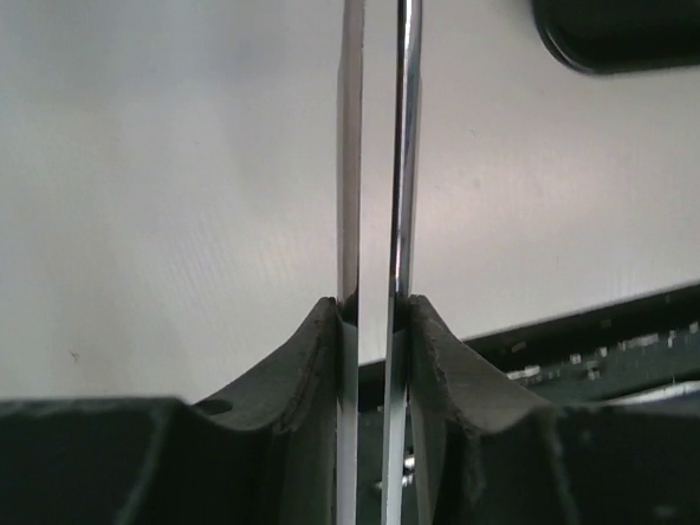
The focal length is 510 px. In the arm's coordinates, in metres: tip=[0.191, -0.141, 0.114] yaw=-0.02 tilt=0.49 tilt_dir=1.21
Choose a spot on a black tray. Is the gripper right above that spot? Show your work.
Black tray: at (640, 13)
Going straight down, the gripper lands at: (337, 189)
Error right in the picture ≈ 0.142 m
Error up in the picture ≈ 0.078 m
Picture right, in the arm's axes = (cos(yaw), sin(yaw)) = (cos(-0.02), sin(-0.02)) = (1.000, -0.020)
Picture up, in the arm's axes = (-sin(yaw), cos(yaw)) = (0.020, 1.000)
Move = error right × picture right + error up × picture up = 0.142 × (1.000, -0.020) + 0.078 × (0.020, 1.000) = (0.144, 0.075) m
New position = tip + move = (0.191, -0.141) + (0.144, 0.075) = (0.335, -0.066) m
Length of the move = √(0.144² + 0.075²) = 0.162 m
Lined up (within 0.02 m)? 0.162 ≥ 0.02, so no
